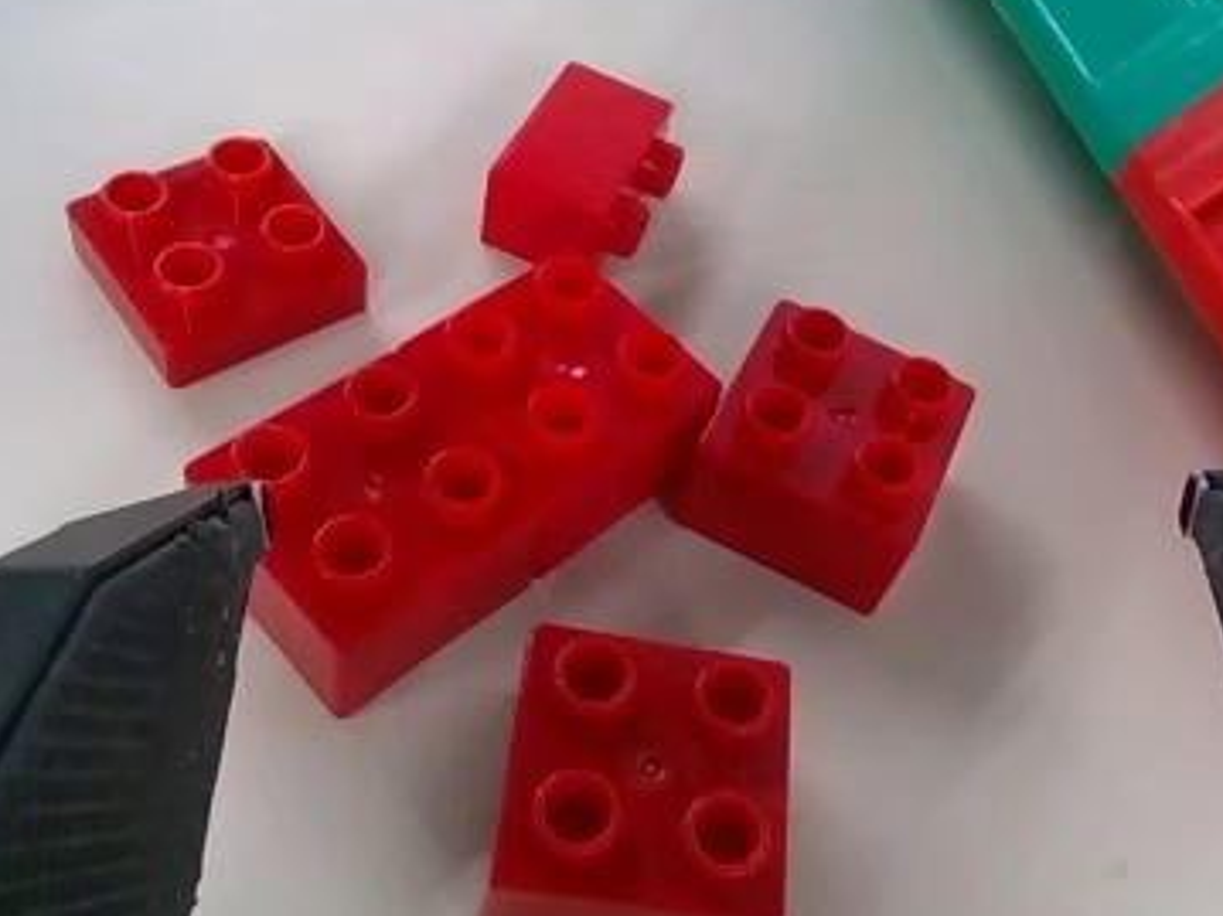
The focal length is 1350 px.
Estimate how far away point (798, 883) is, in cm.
16.5
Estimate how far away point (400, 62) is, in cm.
23.1
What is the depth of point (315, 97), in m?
0.22
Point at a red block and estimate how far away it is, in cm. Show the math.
Position in the image: (642, 842)
Edge pixels: (507, 779), (786, 825)
Span in the image = √((786 - 507)² + (825 - 779)²) = 283 px
Actual span ≈ 3.0 cm
Distance from the camera = focal length × actual span / span in the image = 1350 × 3.0 / 283 = 14.3 cm
